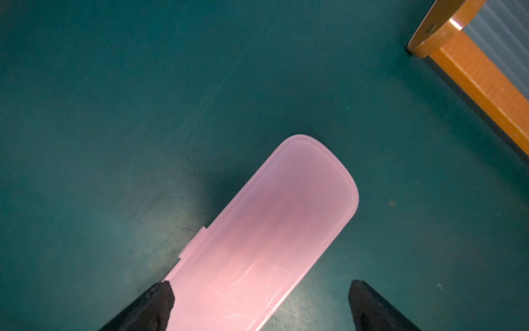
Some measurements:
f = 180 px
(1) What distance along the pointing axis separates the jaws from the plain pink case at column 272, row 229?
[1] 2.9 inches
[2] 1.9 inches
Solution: [2]
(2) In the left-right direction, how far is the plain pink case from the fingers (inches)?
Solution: Right by 0.3 inches.
